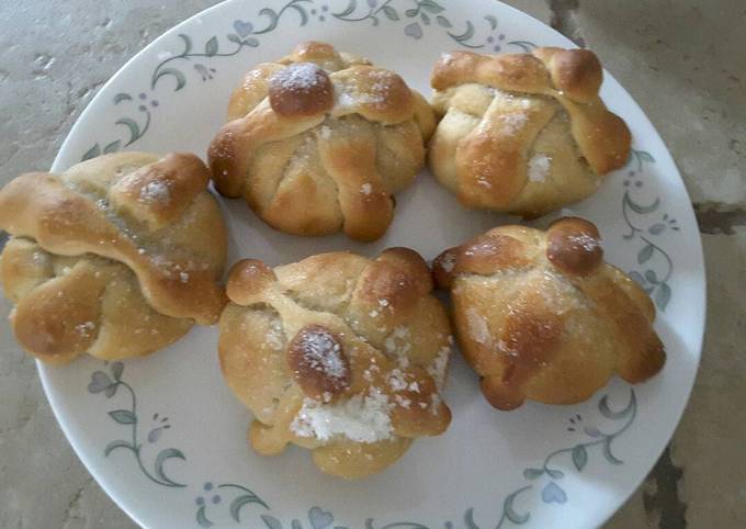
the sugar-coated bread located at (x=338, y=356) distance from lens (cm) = 42
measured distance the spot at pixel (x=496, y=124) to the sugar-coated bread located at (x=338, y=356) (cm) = 12
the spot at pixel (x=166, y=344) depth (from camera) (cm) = 45
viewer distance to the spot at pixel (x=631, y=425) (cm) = 45
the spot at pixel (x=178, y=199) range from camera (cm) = 44
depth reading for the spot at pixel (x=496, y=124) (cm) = 46
